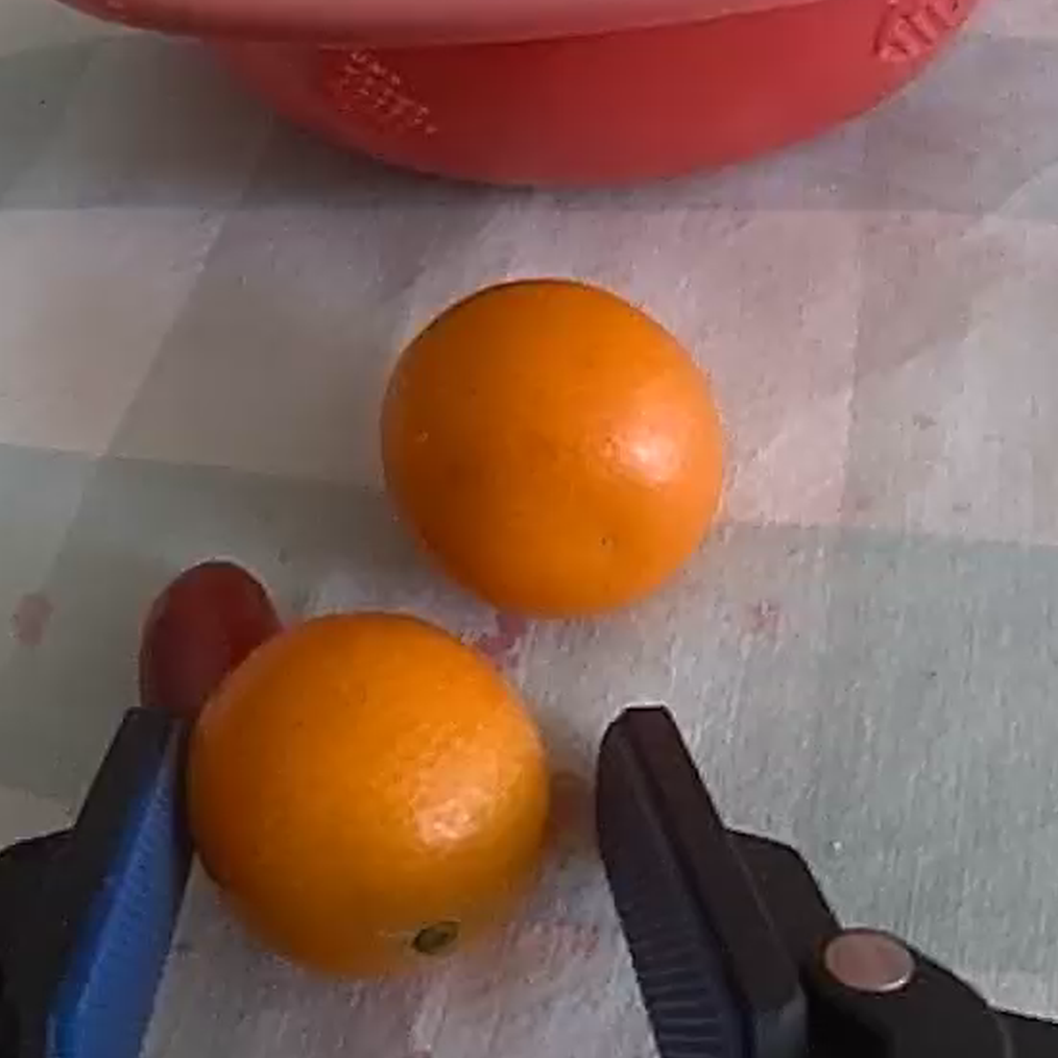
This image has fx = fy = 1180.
Answer right or left: where is the red colander bowl at (625, 66) relative to the large orange at (367, 769) in the photo? Answer in JSON.
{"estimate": "right"}
width of the large orange at (367, 769) more than 8 cm? Answer in JSON.
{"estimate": false}
Answer down or up: on screen, which way is the large orange at (367, 769) from the red colander bowl at (625, 66)? Answer in JSON.
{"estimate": "down"}
